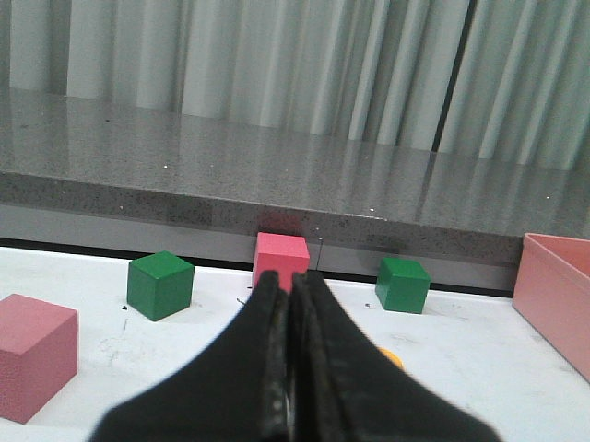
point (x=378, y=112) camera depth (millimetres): 1212
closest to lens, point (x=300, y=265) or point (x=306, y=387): point (x=306, y=387)
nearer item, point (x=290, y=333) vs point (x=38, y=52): point (x=290, y=333)
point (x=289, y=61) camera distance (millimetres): 1135
